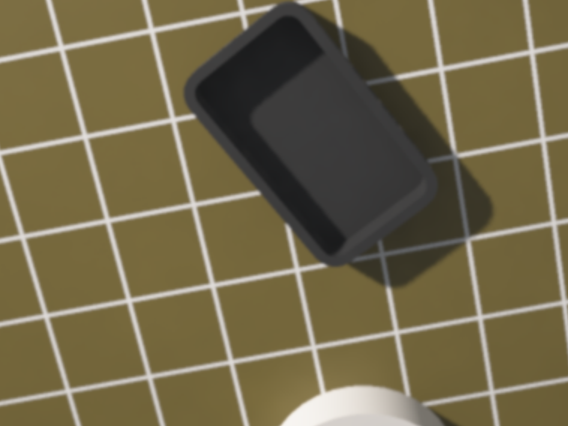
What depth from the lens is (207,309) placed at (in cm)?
39.1

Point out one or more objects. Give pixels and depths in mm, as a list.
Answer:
- tray [310, 135]: 359 mm

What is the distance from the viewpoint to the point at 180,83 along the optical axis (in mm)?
357

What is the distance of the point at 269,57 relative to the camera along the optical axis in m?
0.349

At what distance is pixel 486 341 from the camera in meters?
0.391

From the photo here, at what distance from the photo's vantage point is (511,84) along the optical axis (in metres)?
0.351

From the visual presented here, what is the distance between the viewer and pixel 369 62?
35.1 cm

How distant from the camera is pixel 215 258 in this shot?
1.255 ft
